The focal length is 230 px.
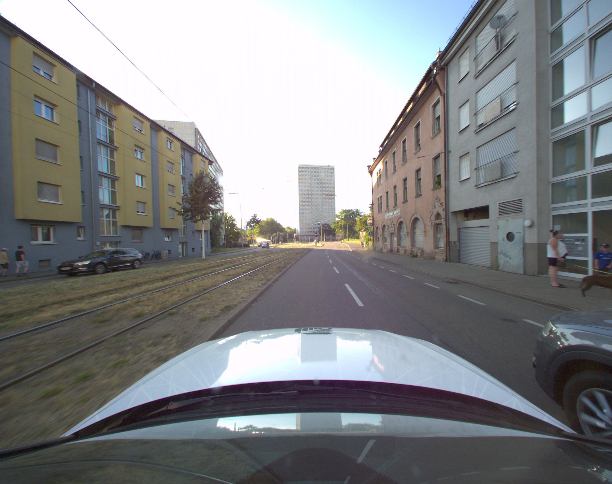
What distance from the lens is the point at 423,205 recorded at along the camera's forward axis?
17438 mm

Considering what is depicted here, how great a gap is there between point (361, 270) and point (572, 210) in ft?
26.5

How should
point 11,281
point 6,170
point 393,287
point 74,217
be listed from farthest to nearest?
point 74,217 > point 6,170 > point 11,281 > point 393,287

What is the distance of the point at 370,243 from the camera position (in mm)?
34629

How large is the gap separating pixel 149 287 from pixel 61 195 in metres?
16.4

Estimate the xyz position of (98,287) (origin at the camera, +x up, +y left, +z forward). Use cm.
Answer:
(-153, 696, 751)

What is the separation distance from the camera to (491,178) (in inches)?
418

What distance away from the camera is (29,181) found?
14523 millimetres

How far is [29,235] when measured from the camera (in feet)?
48.9

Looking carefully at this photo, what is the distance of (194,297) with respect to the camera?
5.89 meters

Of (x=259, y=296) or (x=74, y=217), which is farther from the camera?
(x=74, y=217)

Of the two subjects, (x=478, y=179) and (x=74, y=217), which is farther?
(x=74, y=217)

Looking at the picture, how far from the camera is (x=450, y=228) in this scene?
45.4 feet

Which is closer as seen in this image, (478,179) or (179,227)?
(478,179)

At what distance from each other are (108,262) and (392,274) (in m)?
17.0

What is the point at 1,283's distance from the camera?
1194 centimetres

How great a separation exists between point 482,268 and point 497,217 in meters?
2.58

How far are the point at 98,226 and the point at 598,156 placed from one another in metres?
30.9

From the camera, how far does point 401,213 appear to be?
2225cm

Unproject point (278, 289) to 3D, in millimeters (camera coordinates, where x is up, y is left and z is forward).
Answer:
(-1613, 1044, 7605)

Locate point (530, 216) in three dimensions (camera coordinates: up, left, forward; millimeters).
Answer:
(925, -8470, 8798)

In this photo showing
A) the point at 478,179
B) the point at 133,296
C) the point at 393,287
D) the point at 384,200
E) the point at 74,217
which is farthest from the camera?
the point at 384,200

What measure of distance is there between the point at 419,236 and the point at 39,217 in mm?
27094
